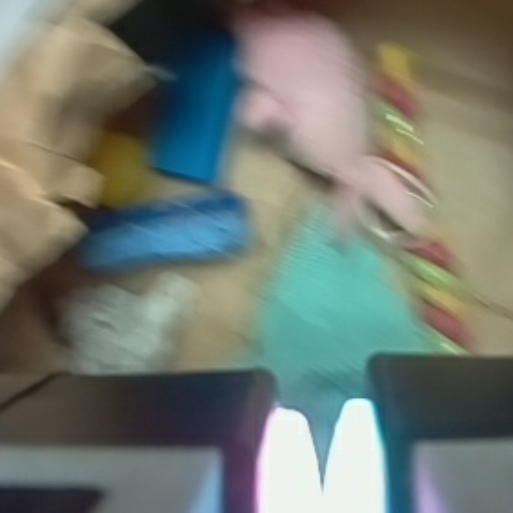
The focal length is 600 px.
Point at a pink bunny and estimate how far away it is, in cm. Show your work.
Location: (293, 113)
Edges: (263, 7), (354, 219)
Apparent span = sqrt((354 - 263)**2 + (219 - 7)**2) = 231 px
Real span ~ 9.7 cm
Depth = focal length * real span / apparent span = 600 * 9.7 / 231 = 25.2 cm
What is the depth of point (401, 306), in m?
0.25
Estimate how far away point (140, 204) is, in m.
0.25
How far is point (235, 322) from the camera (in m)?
0.25
